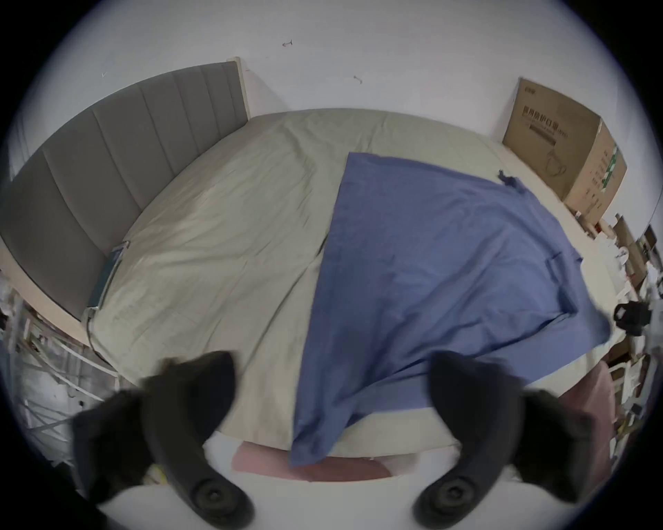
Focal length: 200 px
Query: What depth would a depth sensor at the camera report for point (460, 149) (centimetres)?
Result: Somewhere near 49 centimeters.
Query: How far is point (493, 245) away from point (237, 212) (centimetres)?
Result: Best guess: 42 centimeters.
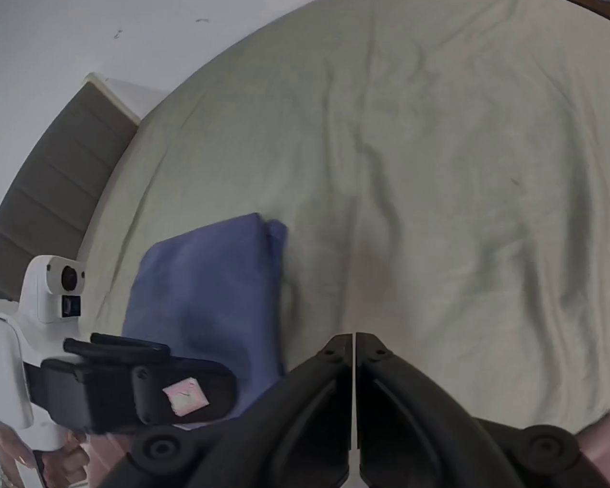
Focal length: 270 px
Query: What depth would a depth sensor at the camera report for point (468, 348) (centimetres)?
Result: Somewhere near 14 centimeters.
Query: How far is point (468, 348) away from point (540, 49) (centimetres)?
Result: Best guess: 36 centimeters.
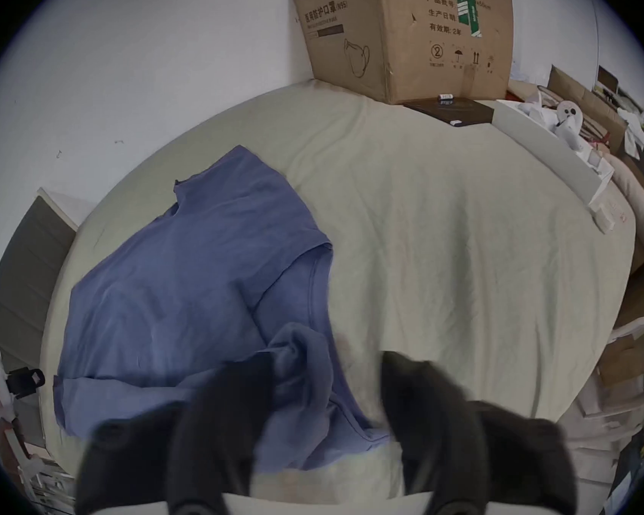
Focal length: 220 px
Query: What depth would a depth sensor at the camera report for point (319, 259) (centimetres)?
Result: Somewhere near 21 centimeters.
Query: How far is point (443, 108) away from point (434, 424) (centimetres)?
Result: Best guess: 57 centimeters.
